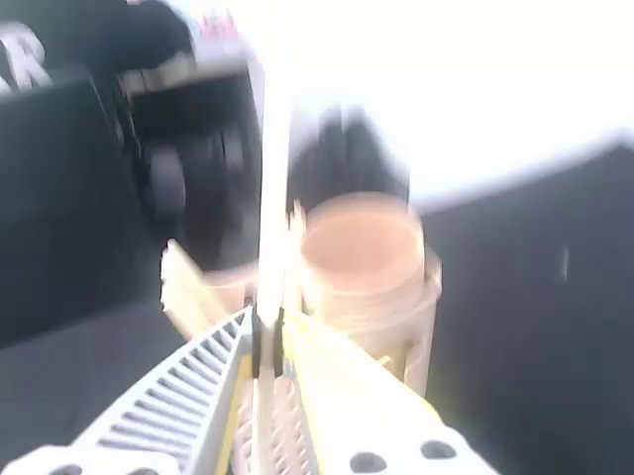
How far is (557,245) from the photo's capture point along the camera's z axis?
50.0 centimetres

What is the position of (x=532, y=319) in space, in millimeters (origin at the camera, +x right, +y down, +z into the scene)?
(214, 83, 428)

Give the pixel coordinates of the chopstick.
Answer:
[269, 198]

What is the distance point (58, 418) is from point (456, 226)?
0.466 metres

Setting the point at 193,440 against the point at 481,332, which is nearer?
the point at 193,440

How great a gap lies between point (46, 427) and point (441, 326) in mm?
372

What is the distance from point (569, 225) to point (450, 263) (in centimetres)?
15.1

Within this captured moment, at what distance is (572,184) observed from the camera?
0.586m

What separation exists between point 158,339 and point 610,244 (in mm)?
493

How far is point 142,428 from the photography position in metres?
0.076

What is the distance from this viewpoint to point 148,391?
0.086m

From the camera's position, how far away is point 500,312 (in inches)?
17.30

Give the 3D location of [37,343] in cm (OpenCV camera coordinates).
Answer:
(-29.1, 12.1, 48.9)

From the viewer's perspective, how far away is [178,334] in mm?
470

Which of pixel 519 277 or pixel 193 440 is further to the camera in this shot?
pixel 519 277

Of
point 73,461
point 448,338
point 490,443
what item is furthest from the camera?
point 448,338

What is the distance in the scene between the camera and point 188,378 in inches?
3.58

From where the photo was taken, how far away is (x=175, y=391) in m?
0.088
